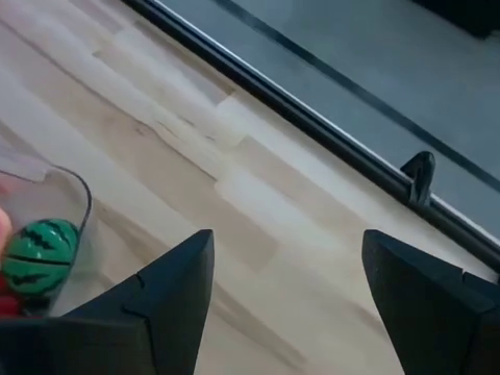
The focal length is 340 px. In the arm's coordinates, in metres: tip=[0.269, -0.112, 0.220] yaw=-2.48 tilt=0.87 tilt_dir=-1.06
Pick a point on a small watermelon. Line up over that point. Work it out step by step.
Small watermelon: pixel (43, 245)
Where the gripper would land: (233, 324)
Error right in the picture ≈ -0.151 m
Error up in the picture ≈ 0.044 m
Picture right, in the arm's axes = (cos(yaw), sin(yaw)) = (cos(-2.48), sin(-2.48)) = (-0.789, -0.614)
Picture up, in the arm's axes = (-sin(yaw), cos(yaw)) = (0.614, -0.789)
Move = error right × picture right + error up × picture up = -0.151 × (-0.789, -0.614) + 0.044 × (0.614, -0.789) = (0.146, 0.058) m
Goal = tip + move = (0.269, -0.112) + (0.146, 0.058) = (0.415, -0.054) m
Distance to move = √(0.146² + 0.058²) = 0.157 m
Lined up to begin with (within 0.02 m)? 0.157 ≥ 0.02, so no
